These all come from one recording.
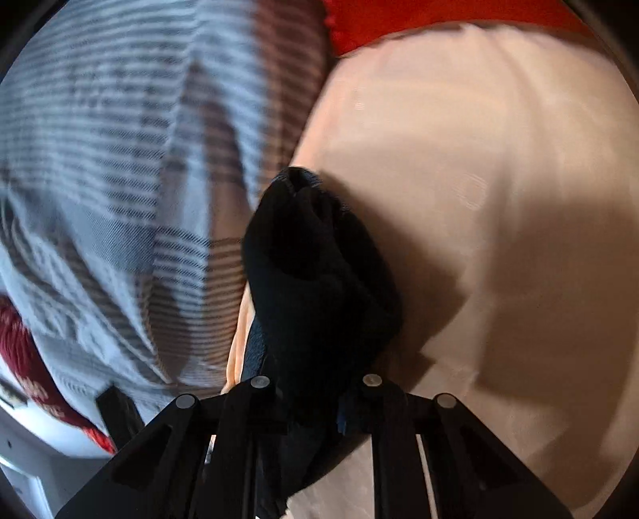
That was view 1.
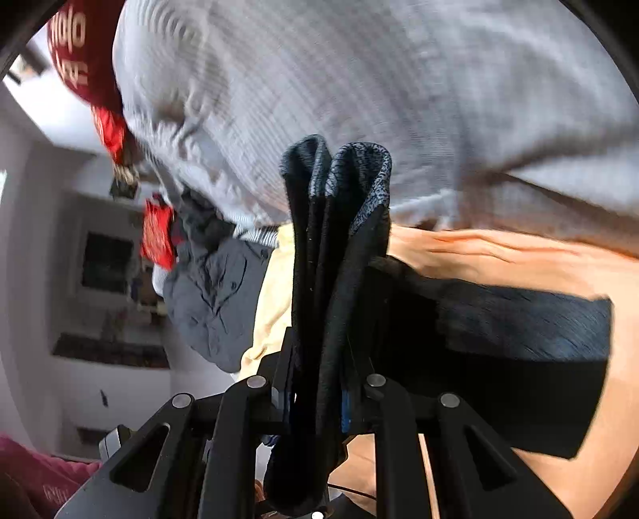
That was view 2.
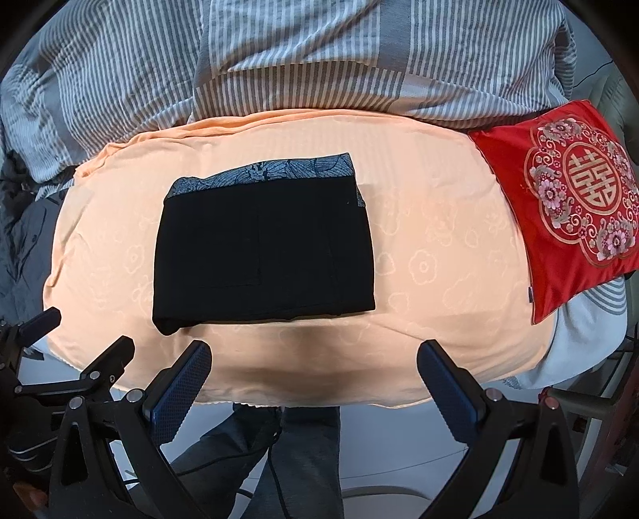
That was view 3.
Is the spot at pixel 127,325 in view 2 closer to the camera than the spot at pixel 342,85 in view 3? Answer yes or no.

no

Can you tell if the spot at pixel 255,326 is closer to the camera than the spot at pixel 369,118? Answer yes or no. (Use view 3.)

yes

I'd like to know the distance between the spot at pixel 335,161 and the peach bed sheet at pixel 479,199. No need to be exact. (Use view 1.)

approximately 10 cm

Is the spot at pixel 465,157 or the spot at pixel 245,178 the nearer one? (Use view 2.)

the spot at pixel 465,157

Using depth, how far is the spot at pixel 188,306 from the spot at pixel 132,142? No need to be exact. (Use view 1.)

approximately 18 cm

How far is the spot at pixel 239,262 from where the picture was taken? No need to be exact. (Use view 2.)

approximately 65 cm

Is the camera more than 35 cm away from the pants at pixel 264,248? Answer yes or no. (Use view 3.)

no

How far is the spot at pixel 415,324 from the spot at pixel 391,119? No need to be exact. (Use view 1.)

approximately 11 cm

